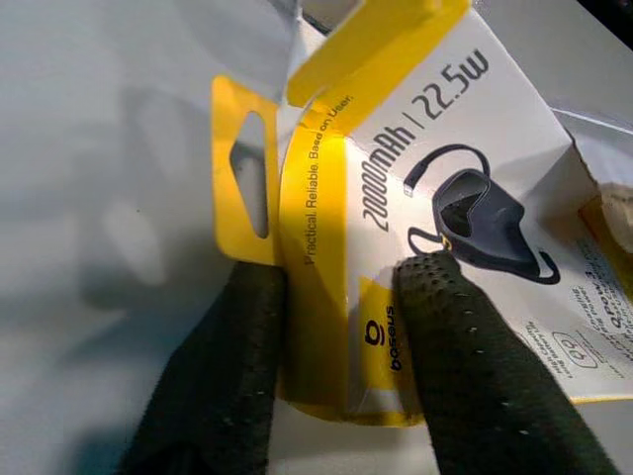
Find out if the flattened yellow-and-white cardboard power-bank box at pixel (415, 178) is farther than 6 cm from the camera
Yes.
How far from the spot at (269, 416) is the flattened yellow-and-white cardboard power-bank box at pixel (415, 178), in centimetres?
About 8.8 cm.
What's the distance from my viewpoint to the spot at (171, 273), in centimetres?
About 10.1 cm.
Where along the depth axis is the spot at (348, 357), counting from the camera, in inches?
About 3.4 in.
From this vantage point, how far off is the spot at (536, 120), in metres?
About 0.135 m.
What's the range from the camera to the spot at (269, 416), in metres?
About 0.064 m.
